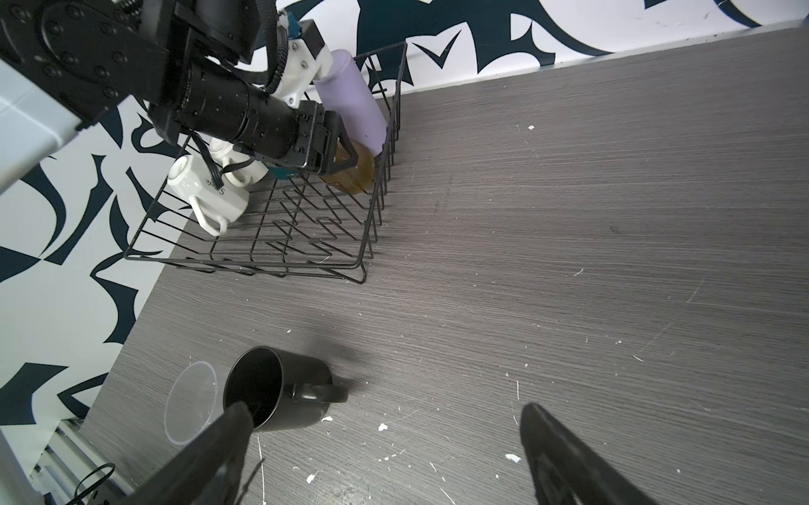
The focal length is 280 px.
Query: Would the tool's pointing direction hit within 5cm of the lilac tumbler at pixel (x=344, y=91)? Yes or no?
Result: no
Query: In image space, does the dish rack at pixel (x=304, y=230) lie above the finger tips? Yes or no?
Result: yes
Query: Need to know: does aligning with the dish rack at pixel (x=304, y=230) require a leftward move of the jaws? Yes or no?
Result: yes
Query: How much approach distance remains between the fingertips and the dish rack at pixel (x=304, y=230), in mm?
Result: about 401mm
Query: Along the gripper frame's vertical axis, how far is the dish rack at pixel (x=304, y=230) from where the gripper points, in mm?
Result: 99mm down
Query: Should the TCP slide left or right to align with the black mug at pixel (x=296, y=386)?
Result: left
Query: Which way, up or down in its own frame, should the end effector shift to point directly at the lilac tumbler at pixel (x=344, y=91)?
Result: up
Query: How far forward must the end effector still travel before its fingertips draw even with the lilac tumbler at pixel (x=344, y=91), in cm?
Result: about 36.6cm
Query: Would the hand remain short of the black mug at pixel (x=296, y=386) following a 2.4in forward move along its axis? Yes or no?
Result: yes
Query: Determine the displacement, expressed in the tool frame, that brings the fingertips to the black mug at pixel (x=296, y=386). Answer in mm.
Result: 104mm to the left, 160mm down, 146mm forward
